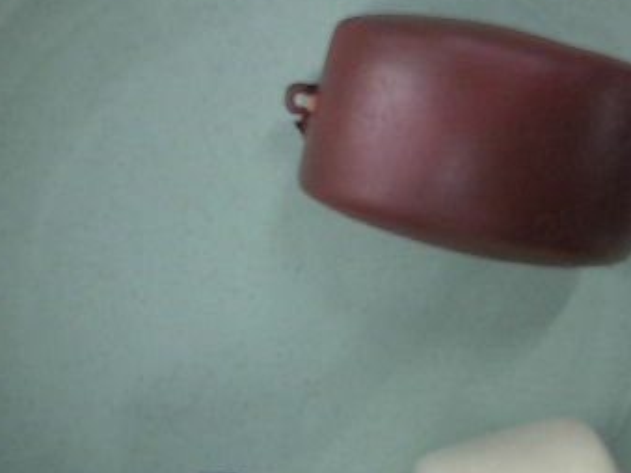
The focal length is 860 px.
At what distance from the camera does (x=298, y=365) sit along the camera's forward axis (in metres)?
0.17

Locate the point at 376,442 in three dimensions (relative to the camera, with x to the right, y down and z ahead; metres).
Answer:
(0.012, 0.041, 0.174)

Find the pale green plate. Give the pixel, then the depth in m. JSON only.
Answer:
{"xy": [38, 293], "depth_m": 0.160}

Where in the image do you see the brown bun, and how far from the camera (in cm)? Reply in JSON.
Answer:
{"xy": [483, 138], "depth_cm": 12.6}

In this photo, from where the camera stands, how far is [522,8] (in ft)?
0.52

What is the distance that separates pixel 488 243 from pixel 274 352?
5.5 cm

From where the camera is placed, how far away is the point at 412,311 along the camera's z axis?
169 mm

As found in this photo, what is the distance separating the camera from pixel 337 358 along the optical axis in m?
0.17

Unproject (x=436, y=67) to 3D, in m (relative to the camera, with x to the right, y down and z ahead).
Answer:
(0.018, -0.025, 0.126)

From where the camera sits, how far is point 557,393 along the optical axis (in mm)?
175

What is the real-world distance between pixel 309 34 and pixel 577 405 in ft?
0.30

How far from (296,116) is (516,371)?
0.223ft

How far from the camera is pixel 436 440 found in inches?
6.87

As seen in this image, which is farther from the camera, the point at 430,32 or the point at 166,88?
the point at 166,88

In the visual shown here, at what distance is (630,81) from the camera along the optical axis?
0.13 metres

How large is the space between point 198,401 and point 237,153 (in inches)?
1.86

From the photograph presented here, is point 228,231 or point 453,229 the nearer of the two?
point 453,229

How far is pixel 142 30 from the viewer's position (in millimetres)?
152

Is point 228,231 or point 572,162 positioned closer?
point 572,162
